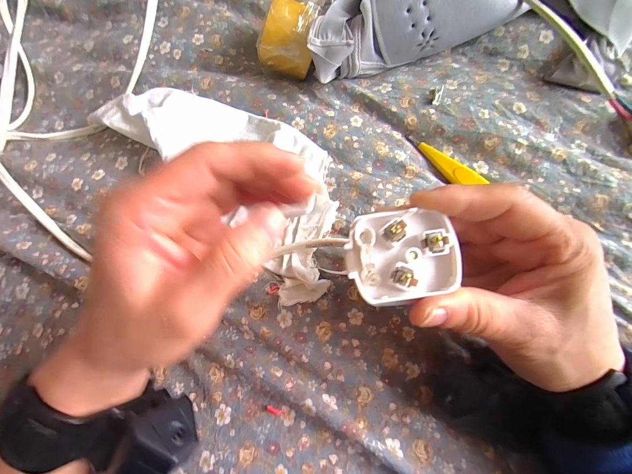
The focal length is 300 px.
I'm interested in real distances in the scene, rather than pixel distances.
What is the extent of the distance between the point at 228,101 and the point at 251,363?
0.23 meters

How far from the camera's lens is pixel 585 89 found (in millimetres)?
263

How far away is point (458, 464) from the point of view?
0.19 metres

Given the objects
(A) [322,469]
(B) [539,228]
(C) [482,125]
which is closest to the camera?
(B) [539,228]

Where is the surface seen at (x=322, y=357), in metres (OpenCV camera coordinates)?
(0.004, 0.084, 0.208)

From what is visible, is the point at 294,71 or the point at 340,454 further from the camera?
the point at 294,71

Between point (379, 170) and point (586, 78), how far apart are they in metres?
0.19

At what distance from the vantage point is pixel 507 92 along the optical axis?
0.27 m

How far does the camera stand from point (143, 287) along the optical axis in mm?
122

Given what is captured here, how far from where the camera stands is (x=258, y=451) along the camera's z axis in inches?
7.73

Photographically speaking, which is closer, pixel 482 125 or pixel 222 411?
pixel 222 411

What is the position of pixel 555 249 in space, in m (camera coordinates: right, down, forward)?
(0.109, 0.006, 0.137)

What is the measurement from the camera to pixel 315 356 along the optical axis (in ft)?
0.68

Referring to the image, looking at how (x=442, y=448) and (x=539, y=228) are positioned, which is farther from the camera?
(x=442, y=448)

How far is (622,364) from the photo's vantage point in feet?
0.48

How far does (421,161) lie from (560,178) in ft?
0.36

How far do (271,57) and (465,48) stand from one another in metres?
0.19

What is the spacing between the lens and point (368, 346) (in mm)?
212

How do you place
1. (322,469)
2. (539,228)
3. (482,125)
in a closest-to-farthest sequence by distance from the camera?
(539,228) → (322,469) → (482,125)

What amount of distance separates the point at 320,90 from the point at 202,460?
12.34 inches

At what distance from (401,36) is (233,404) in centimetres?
32.4

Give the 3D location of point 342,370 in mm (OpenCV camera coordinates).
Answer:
(18, 90, 203)

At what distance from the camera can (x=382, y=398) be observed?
7.73 inches
